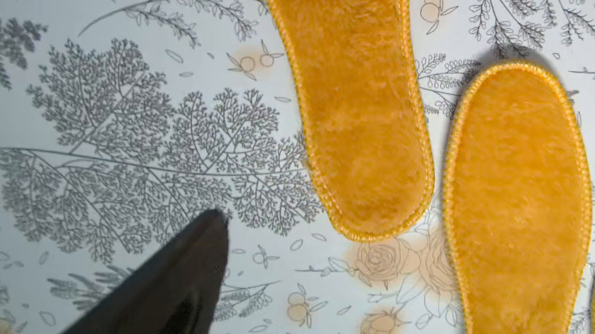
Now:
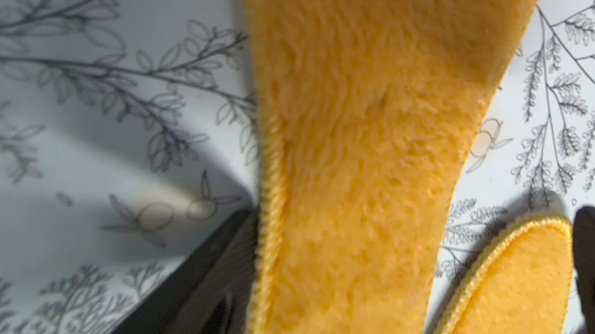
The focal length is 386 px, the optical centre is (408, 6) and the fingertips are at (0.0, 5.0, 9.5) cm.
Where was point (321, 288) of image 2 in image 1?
[330, 96]
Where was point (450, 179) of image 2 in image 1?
[395, 29]
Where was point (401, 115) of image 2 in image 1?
out of view
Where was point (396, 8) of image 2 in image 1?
out of view
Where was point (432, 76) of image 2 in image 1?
out of view
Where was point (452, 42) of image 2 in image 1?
out of view
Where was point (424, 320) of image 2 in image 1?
[425, 137]
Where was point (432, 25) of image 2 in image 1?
out of view
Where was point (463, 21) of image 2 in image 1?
out of view
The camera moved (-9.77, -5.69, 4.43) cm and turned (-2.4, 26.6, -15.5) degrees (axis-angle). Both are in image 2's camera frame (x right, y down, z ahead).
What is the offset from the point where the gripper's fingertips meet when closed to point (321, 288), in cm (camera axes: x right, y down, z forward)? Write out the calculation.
In image 1: (330, 96)
Lens distortion: small
With the camera's turn undone = (330, 96) rotated by (2.4, -26.6, 15.5) degrees = (83, 41)
Parallax in y = 41 - 288 = -247 px
Pixels from centre = 41 - 6 = 35 px
Depth = (focal length · move down - pixels from centre · move ahead) / parallax = (386 · (-5.69) - 35 · 4.43) / (-247) = (-2196.34 - 155.05) / (-247) = -2351.39 / (-247) = 9.5 cm
Right of the camera ≈ -2.2 cm
Down from the camera ≈ 6.5 cm
Offset = (right, down, depth) - fingertips = (-2.2, 6.5, 9.5) - (0.0, 5.0, 9.5) = (-2.2, 1.5, 0.0) cm
Would the fingertips close on that exact spot? maybe
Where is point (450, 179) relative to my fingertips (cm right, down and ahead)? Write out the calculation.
In image 1: (395, 29)
Lens distortion: small
With the camera's turn undone = (395, 29) rotated by (2.4, -26.6, 15.5) degrees = (196, -17)
Parallax in x = 196 - 450 = -254 px
Pixels from centre = 196 - 408 = -212 px
Depth = (focal length · move right - pixels from centre · move ahead) / parallax = (386 · (-9.77) - (-212) · 4.43) / (-254) = (-3771.22 - (-939.16)) / (-254) = -2832.06 / (-254) = 11.1 cm
Right of the camera ≈ 1.2 cm
Down from the camera ≈ 4.7 cm
Offset = (right, down, depth) - fingertips = (1.2, 4.7, 11.1) - (0.0, 5.0, 9.5) = (1.2, -0.3, 1.6) cm
Would the fingertips close on that exact spot? no
